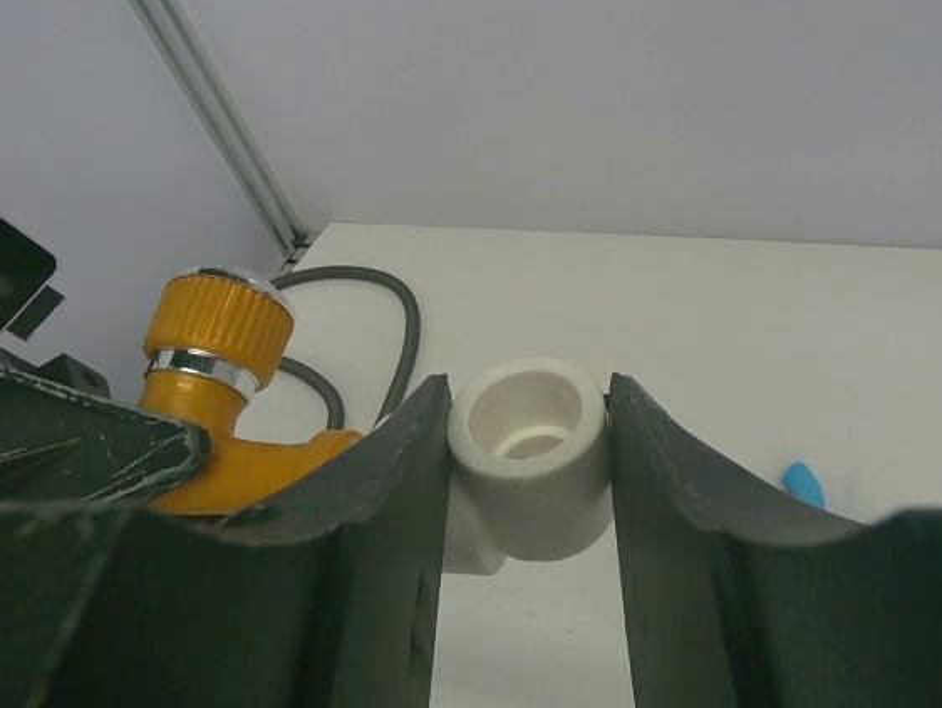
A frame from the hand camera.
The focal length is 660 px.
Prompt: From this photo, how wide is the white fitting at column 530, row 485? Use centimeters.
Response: I'd estimate 3.0 cm.

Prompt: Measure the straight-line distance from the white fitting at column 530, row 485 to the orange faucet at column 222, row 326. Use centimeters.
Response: Approximately 10.7 cm.

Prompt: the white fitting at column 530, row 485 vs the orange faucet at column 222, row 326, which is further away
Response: Farther: the orange faucet

